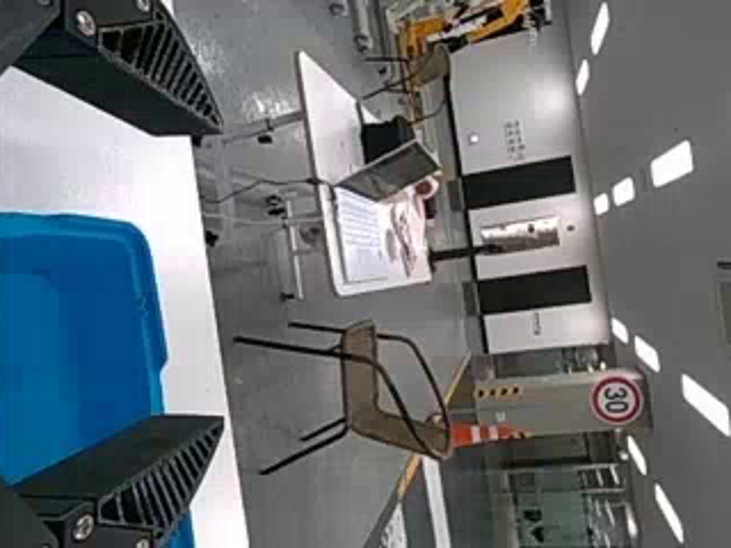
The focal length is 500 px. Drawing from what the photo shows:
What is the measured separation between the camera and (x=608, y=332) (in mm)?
8611

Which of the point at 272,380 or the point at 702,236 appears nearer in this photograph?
the point at 272,380

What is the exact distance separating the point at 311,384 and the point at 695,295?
4.016 metres

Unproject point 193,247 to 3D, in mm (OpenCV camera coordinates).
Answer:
(-202, -31, 602)

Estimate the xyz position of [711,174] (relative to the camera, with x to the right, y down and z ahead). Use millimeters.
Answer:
(2845, -819, 3834)

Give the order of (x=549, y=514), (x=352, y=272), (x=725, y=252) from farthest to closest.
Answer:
(x=549, y=514) > (x=725, y=252) > (x=352, y=272)

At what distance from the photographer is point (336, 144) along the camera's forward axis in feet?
4.369

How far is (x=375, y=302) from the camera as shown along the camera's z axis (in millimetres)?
3950

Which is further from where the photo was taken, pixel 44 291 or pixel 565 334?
pixel 565 334

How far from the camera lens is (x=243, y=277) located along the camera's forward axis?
214.2cm

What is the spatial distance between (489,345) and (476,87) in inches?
182.28

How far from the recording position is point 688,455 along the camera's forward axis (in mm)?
5375

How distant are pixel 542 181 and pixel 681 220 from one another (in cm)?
382.0

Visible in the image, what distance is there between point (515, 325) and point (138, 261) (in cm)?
916.1

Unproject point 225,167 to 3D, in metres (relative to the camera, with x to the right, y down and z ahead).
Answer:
(-0.378, -0.289, 1.378)

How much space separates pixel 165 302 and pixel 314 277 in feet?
7.545

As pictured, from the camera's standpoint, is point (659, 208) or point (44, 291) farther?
point (659, 208)

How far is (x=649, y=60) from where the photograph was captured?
16.095 ft

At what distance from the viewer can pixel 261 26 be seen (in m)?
2.626

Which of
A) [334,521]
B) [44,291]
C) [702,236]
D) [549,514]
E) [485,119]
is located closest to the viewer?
[44,291]

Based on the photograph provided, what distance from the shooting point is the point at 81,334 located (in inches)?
16.61

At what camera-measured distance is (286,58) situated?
288.1 cm

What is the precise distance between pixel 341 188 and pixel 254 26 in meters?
1.762
